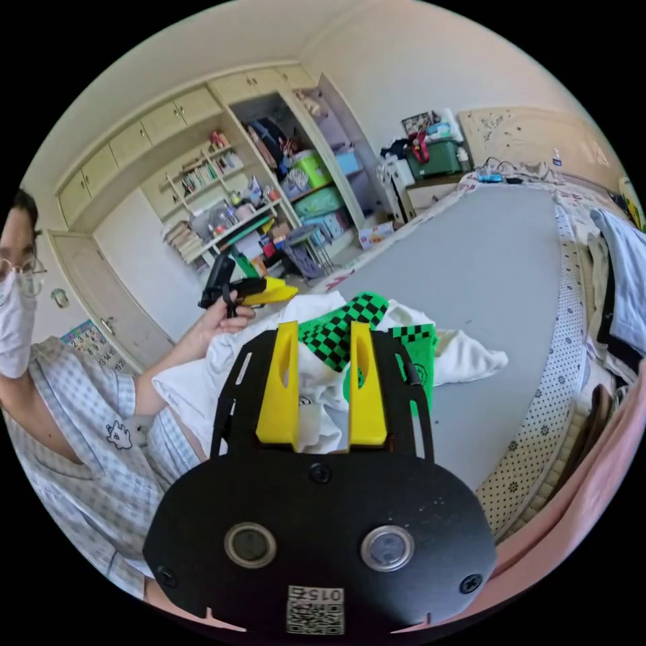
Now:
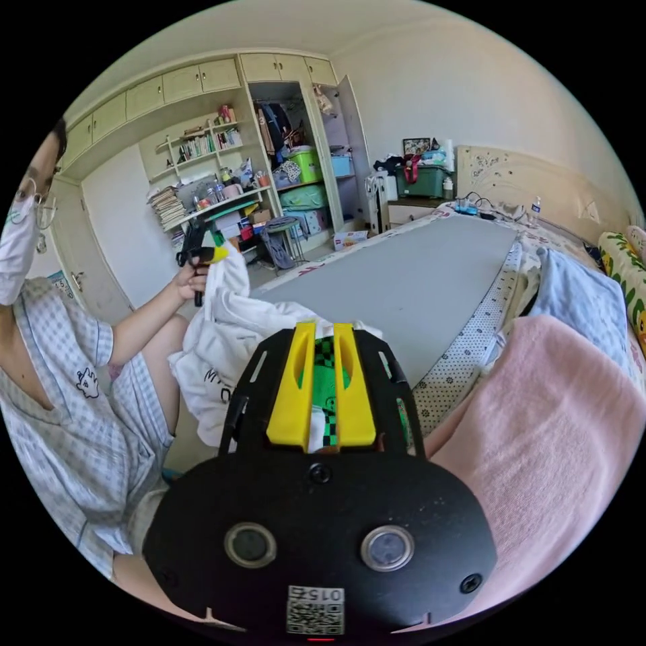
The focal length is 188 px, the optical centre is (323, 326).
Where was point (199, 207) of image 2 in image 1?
[216, 234]
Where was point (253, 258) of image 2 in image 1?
[281, 272]
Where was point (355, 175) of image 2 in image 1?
[364, 168]
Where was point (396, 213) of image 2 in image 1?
[418, 197]
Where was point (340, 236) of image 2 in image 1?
[364, 233]
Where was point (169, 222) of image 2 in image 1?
[189, 255]
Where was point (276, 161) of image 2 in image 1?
[280, 173]
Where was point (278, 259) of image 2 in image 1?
[306, 269]
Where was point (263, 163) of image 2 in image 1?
[268, 178]
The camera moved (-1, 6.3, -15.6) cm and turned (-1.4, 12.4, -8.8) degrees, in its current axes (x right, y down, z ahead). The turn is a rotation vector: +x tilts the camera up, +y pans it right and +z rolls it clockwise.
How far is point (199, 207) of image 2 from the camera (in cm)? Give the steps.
Match in image 1: (216, 234)
Lens distortion: too large to triangulate
Depth by eye ≈ 212.3 cm
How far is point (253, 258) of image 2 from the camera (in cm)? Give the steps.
Match in image 1: (281, 272)
Lens distortion: small
With the camera's turn undone = (281, 272) rotated by (1.4, -12.4, 8.8) degrees = (245, 253)
Parallax in x = 245 − 253 = -8 px, too small to triangulate
Depth by eye ≈ 343.4 cm
